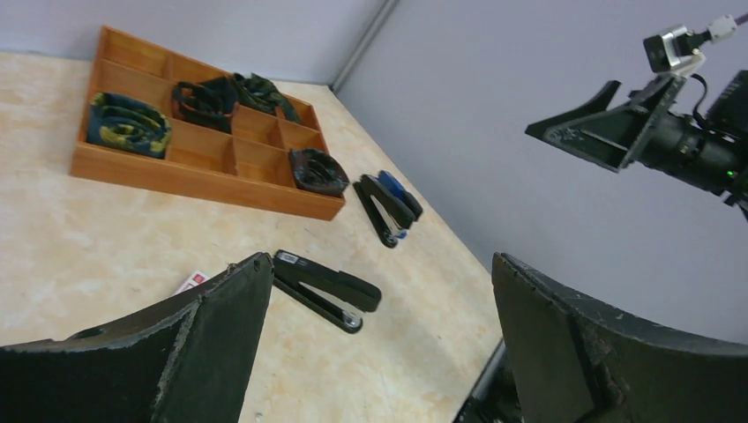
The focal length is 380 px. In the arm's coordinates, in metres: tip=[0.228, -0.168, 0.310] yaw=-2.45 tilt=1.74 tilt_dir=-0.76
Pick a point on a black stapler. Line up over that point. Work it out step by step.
Black stapler: at (317, 285)
Going straight down, the gripper lands: below the image
Error right in the image ≈ 0.075 m
Error up in the image ≈ 0.211 m
Image right, in the arm's axes = (cos(yaw), sin(yaw)) = (cos(-2.45), sin(-2.45)) = (-0.770, -0.638)
Image up, in the arm's axes = (-sin(yaw), cos(yaw)) = (0.638, -0.770)
Move = error right · image right + error up · image up = 0.075 · (-0.770, -0.638) + 0.211 · (0.638, -0.770) = (0.077, -0.210) m
New position = tip + move = (0.228, -0.168) + (0.077, -0.210) = (0.305, -0.378) m
Length of the move = √(0.077² + (-0.210)²) = 0.224 m
Already lined up (within 0.02 m)? 0.224 ≥ 0.02, so no
